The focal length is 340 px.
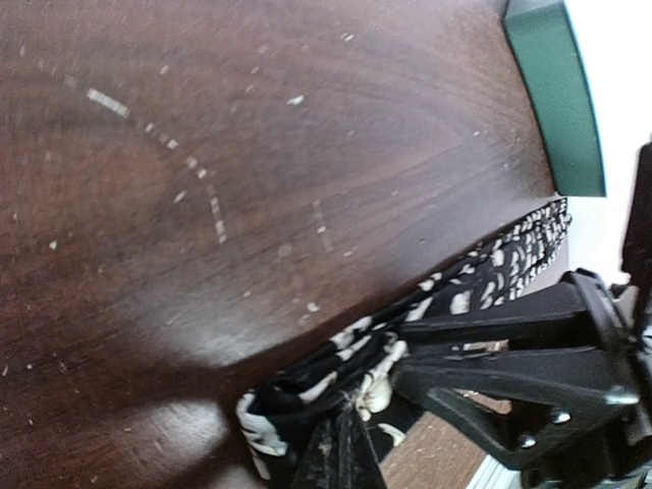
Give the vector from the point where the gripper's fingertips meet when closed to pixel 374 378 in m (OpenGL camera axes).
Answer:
(0.011, 0.013, -0.011)

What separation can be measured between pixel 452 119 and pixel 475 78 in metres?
0.071

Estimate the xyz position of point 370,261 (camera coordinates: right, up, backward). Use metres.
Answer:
(0.014, -0.003, -0.134)

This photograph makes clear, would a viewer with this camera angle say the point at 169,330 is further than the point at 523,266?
No

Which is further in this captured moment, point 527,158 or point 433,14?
point 527,158

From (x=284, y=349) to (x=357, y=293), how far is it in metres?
0.037

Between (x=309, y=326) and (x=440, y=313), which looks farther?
(x=440, y=313)

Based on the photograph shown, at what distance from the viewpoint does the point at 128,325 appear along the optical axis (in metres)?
0.072

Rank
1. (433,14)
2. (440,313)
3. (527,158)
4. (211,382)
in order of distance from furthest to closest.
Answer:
(527,158) > (433,14) > (440,313) > (211,382)

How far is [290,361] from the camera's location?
10.7 centimetres

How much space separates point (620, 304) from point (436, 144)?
124 millimetres

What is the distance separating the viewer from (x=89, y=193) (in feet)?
0.211

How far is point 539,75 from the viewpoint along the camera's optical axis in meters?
0.325

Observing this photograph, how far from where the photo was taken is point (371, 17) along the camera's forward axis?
13.7cm

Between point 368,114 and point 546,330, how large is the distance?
0.373 ft

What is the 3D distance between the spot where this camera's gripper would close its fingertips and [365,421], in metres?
0.015

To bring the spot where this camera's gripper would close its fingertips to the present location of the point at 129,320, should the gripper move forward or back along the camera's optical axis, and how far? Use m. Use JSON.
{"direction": "back", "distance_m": 0.022}

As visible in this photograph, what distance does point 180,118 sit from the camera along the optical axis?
0.263ft

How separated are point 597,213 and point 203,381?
0.740m

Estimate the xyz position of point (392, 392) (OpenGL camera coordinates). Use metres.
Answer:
(0.021, -0.050, -0.116)

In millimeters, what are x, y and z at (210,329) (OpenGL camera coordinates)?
(-34, -20, -87)

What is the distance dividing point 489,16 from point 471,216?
0.831 ft

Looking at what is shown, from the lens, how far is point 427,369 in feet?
0.353

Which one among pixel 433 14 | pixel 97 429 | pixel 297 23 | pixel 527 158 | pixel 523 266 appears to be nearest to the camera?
pixel 97 429

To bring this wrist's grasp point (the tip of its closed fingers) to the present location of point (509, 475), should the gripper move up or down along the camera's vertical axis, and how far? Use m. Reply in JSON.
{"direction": "down", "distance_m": 0.218}

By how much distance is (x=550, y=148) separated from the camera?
1.293 feet

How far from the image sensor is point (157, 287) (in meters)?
0.077
